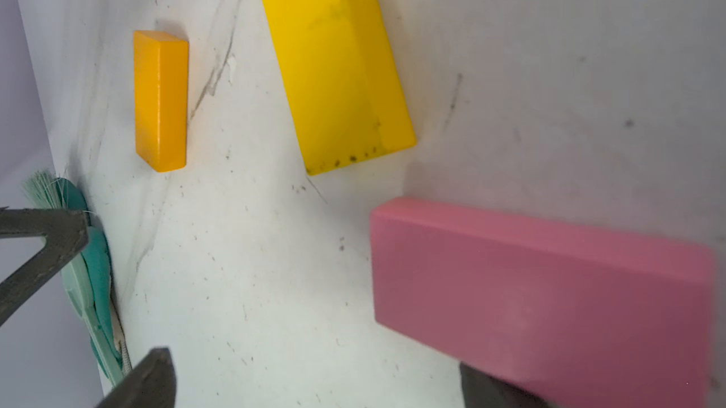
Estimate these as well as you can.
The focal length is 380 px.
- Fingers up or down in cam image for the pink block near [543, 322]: up
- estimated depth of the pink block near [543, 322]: 3 inches
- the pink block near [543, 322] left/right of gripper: right
